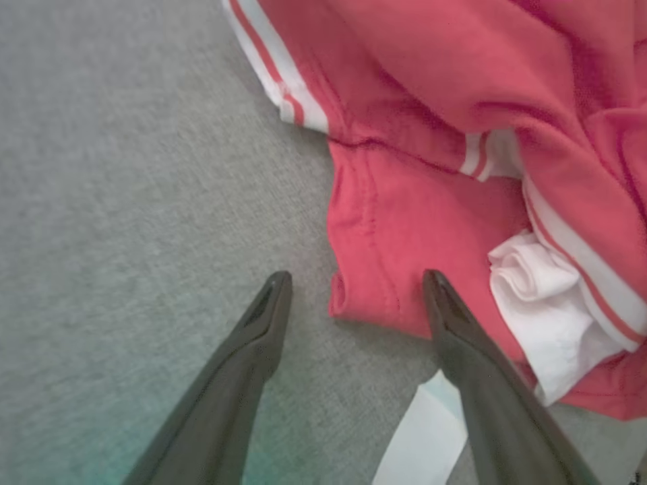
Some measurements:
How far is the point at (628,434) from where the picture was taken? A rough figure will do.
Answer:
5 in
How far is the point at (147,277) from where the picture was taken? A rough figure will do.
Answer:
4 in
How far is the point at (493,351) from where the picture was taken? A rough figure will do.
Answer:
3 in
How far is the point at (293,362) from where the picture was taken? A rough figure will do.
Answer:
4 in
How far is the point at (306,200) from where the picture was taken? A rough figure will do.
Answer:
5 in
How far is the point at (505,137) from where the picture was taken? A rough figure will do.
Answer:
5 in
